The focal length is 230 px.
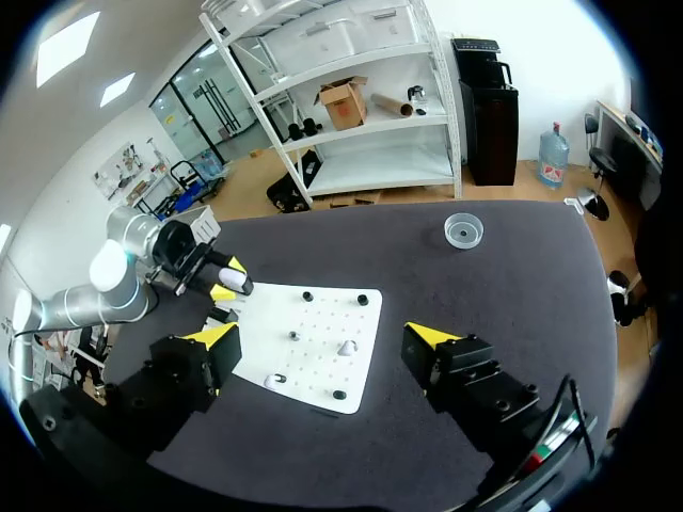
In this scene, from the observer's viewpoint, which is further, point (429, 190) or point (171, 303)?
point (429, 190)

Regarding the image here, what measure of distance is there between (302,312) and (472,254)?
0.836 ft

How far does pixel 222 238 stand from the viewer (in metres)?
0.543

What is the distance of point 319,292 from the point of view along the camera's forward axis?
1.053ft

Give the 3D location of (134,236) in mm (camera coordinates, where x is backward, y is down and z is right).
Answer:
(-310, -24, -365)

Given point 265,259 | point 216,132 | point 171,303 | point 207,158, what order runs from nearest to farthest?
point 265,259 < point 171,303 < point 207,158 < point 216,132

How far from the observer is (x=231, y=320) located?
0.310 meters

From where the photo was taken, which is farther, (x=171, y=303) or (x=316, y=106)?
(x=316, y=106)

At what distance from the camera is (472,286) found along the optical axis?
244mm

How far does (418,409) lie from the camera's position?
0.179 metres

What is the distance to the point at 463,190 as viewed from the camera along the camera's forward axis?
135.0 cm

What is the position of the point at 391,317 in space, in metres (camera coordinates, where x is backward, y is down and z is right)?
(-0.264, 0.085, 0.078)

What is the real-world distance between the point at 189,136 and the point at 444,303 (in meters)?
4.704

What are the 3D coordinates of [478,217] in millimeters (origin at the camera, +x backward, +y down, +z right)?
(-304, -51, 243)

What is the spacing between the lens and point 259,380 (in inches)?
10.20

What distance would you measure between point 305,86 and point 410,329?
180.9 cm

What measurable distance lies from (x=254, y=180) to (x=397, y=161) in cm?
189.2

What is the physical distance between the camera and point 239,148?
367.5 cm

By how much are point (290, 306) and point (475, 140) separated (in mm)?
1542

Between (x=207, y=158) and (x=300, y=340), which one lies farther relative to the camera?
(x=207, y=158)

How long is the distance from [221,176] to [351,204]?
2.496m

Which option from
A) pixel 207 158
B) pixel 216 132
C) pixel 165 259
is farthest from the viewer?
pixel 216 132

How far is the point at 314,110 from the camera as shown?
1534 mm
